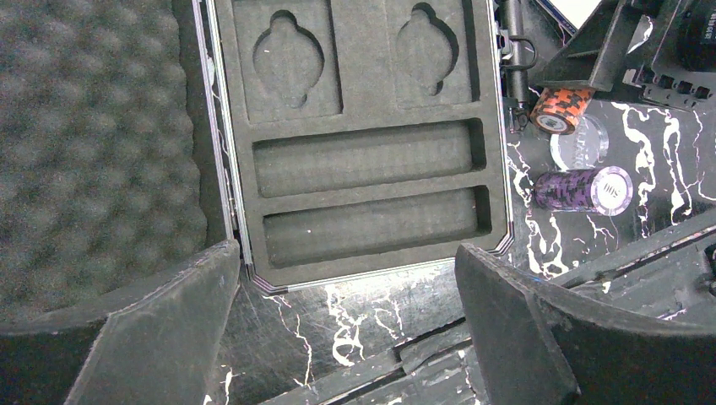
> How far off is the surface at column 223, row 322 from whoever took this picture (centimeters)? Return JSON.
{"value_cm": 13.2}
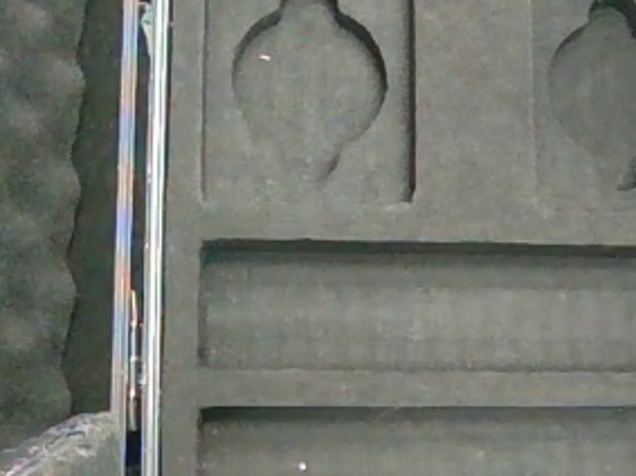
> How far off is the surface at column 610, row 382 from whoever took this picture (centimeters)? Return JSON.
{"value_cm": 30.0}
